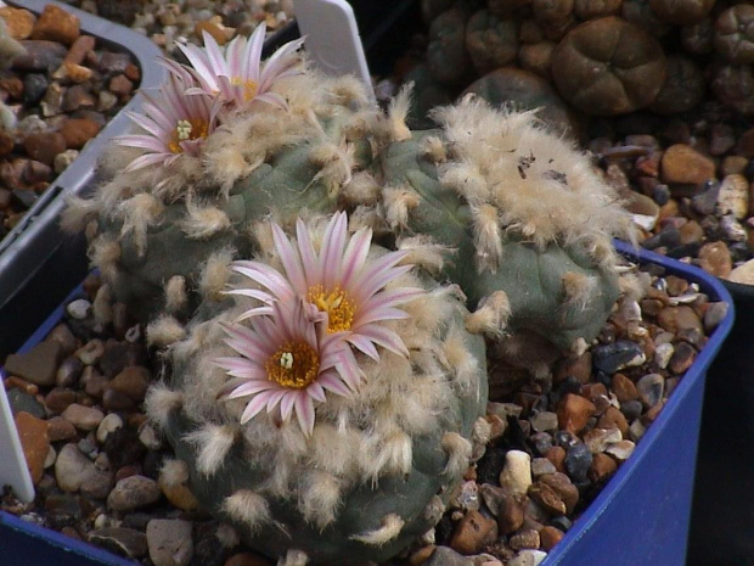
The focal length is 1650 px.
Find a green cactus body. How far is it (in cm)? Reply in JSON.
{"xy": [518, 257], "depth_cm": 32.1}
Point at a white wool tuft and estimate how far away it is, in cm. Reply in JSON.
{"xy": [487, 237], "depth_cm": 31.5}
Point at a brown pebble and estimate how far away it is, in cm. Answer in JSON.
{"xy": [33, 443], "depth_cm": 34.5}
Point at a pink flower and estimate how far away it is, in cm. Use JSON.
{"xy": [336, 285], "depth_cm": 29.9}
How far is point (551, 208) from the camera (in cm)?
32.2
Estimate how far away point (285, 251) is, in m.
0.299
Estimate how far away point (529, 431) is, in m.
0.346
